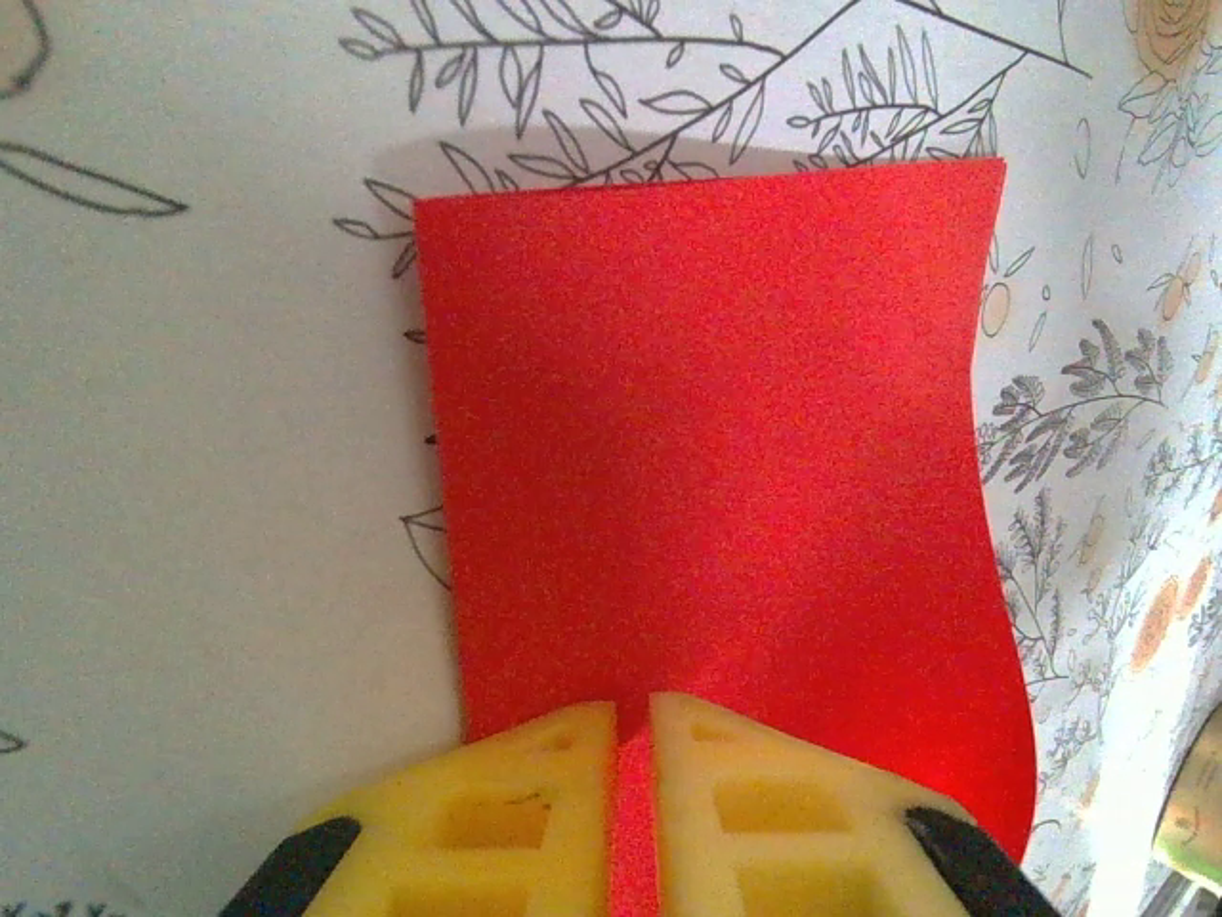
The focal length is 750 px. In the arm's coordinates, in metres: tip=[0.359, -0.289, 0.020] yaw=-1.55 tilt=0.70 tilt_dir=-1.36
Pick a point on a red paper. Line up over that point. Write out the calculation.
Red paper: pixel (701, 383)
Where the gripper would land: (621, 723)
Offset right in the image ≈ 0.010 m
Offset up in the image ≈ 0.044 m
Image right, in the arm's axes = (cos(yaw), sin(yaw)) = (cos(-1.55), sin(-1.55)) = (0.021, -1.000)
Image up, in the arm's axes = (-sin(yaw), cos(yaw)) = (1.000, 0.021)
Move = offset right × image right + offset up × image up = 0.010 × (0.021, -1.000) + 0.044 × (1.000, 0.021) = (0.044, -0.009) m
Target = tip + move = (0.359, -0.289) + (0.044, -0.009) = (0.403, -0.298) m
Length of the move = √(0.044² + (-0.009)²) = 0.045 m
Already lined up (within 0.02 m)? 0.045 ≥ 0.02, so no
